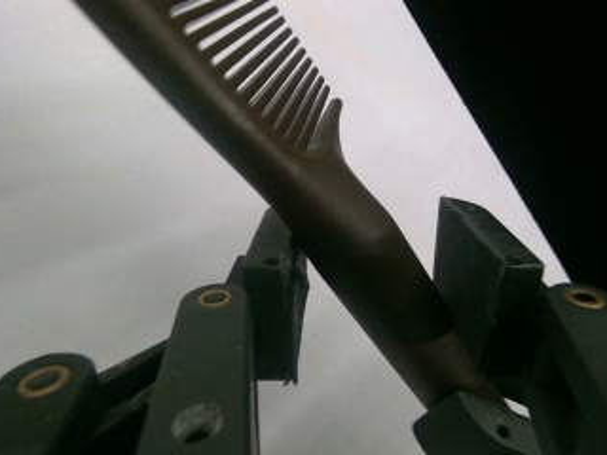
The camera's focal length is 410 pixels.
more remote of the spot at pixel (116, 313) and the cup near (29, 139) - cup not found
the spot at pixel (23, 325) to the handle near (346, 236) straight line - 10.5 cm
camera proximity the spot at pixel (380, 404) vs the spot at pixel (342, 203) - the spot at pixel (342, 203)
the spot at pixel (516, 427) depth - 7.6 cm
